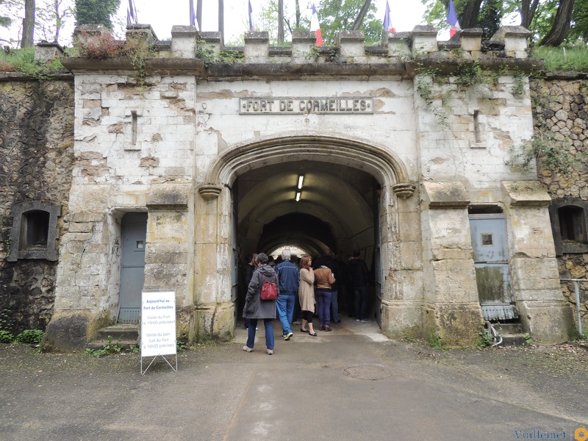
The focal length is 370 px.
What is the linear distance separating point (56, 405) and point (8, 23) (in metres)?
20.7

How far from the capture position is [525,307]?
6531 mm

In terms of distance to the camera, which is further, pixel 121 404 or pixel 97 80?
pixel 97 80

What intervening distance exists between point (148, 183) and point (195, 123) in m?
1.48

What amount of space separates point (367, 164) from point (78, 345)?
244 inches

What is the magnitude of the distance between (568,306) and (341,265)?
17.1 feet

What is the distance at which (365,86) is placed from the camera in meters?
7.46

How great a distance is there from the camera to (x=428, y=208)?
6.75 metres

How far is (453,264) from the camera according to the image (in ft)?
21.6

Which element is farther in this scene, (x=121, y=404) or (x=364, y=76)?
(x=364, y=76)

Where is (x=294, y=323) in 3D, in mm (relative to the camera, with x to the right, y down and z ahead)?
(9, 2580, 9172)

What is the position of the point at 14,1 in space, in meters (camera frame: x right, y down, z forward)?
(-12.74, -9.96, 16.72)

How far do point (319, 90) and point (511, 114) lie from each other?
12.6 ft

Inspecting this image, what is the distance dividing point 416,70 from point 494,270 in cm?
414

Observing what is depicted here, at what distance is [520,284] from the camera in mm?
6656

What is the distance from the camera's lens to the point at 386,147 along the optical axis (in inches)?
287

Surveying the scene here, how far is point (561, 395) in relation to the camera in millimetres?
4258

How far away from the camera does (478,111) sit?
287 inches

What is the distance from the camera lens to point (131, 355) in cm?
604

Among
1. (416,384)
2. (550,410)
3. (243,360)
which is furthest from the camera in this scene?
(243,360)

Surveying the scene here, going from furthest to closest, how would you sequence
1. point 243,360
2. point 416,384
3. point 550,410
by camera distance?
point 243,360 → point 416,384 → point 550,410

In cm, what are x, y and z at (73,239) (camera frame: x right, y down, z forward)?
(-399, 35, 663)

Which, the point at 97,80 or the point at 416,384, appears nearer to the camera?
the point at 416,384
